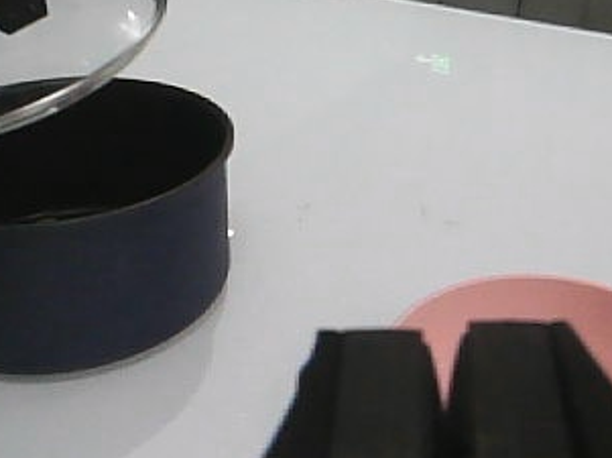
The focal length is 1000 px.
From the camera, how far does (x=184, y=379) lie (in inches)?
19.21

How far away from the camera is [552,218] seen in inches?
24.08

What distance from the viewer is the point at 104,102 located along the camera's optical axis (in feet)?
1.935

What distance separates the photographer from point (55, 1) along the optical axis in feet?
1.673

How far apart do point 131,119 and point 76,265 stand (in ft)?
0.508

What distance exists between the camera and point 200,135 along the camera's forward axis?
0.563 metres

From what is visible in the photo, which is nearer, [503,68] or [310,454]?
[310,454]

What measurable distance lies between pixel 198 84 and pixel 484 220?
303 mm

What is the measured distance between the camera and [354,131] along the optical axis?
2.396 feet

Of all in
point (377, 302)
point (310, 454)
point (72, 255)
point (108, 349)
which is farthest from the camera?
point (377, 302)

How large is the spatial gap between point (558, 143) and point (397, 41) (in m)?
0.239

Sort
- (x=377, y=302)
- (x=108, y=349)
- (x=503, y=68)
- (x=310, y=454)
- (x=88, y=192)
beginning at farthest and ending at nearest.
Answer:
(x=503, y=68) > (x=88, y=192) > (x=377, y=302) > (x=108, y=349) > (x=310, y=454)

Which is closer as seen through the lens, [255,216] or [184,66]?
[255,216]

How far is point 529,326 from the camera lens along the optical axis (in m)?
0.108

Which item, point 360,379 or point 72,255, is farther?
point 72,255

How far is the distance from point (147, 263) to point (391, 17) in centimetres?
55.1

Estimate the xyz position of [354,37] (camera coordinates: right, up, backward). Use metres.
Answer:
(0.044, 0.175, -0.907)

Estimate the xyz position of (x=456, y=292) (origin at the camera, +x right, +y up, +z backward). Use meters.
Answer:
(0.066, -0.028, -0.442)

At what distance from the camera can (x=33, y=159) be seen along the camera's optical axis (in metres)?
0.591

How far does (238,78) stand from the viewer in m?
0.825

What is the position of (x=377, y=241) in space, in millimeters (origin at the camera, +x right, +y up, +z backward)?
(42, -7, -592)

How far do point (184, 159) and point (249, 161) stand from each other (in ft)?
0.348

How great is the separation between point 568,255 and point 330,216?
0.146 metres
